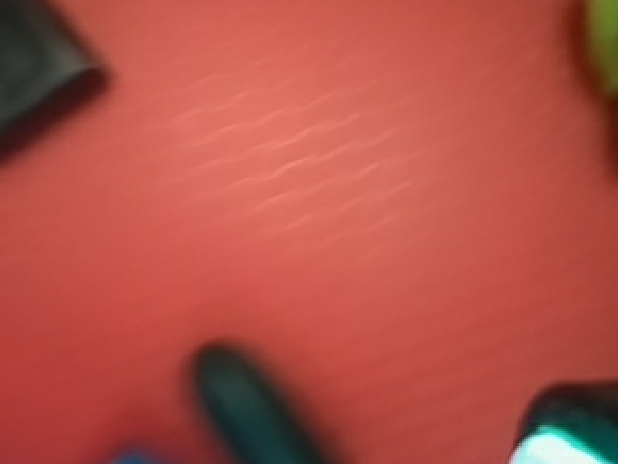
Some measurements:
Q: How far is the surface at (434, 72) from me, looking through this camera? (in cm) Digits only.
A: 21.5
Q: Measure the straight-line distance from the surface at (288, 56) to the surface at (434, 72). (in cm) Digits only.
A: 4.6
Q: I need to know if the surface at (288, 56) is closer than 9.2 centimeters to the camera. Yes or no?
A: No
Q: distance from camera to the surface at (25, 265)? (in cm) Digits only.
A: 20.0
